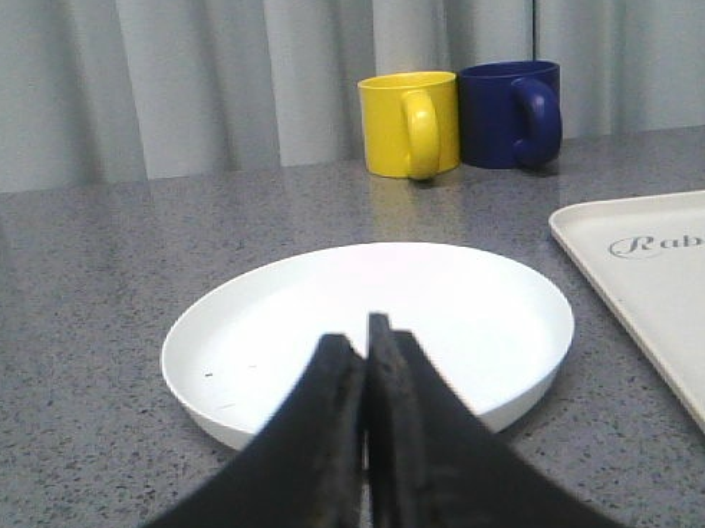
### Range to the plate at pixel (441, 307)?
Estimated at 37.3 centimeters.

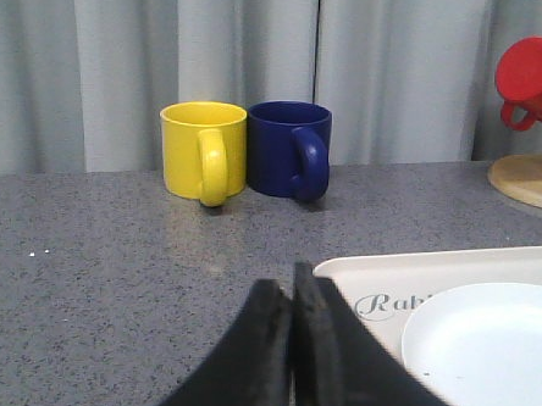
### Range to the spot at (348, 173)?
Estimated at 69.2 centimeters.

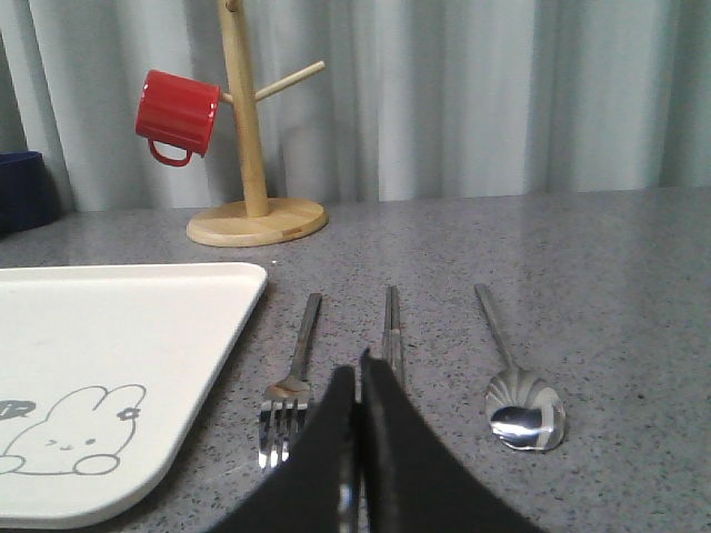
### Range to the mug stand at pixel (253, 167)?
Estimated at 57.3 centimeters.

